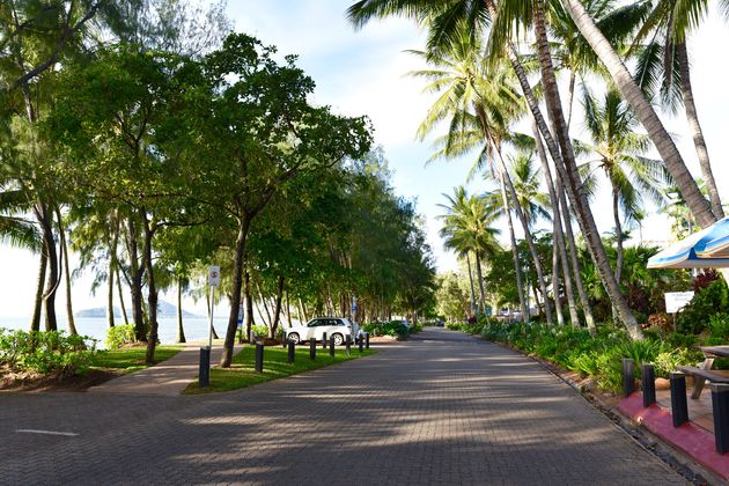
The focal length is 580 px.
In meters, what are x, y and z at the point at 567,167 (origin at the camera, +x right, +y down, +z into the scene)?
(4.91, -1.83, 13.94)

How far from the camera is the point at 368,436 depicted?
7574mm

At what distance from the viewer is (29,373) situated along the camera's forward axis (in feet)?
42.0

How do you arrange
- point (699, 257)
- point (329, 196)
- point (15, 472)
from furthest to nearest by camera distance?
point (329, 196), point (699, 257), point (15, 472)

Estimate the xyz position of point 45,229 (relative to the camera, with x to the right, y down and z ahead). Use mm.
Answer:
(-9021, -377, 16312)

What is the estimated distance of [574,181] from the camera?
1387 cm

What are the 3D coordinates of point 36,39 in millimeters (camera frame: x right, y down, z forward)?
(-8051, -4984, 14148)

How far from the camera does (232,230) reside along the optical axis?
21578 millimetres

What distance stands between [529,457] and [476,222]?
153ft

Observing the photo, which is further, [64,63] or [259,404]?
[64,63]

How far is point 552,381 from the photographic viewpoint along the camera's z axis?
46.0ft

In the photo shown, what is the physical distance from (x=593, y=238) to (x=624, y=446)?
7.36 metres

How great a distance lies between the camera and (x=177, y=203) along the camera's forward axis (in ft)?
54.0

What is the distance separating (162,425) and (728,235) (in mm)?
8130

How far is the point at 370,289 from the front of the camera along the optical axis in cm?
4741

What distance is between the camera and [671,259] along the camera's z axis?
9391 mm

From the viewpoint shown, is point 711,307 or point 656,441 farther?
point 711,307

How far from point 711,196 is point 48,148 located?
54.5 feet

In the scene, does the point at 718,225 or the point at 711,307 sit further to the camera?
the point at 711,307

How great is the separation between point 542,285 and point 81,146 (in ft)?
68.0

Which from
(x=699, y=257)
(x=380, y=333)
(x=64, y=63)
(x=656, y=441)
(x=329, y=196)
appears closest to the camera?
(x=656, y=441)

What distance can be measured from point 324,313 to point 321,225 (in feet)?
94.9

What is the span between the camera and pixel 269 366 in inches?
657
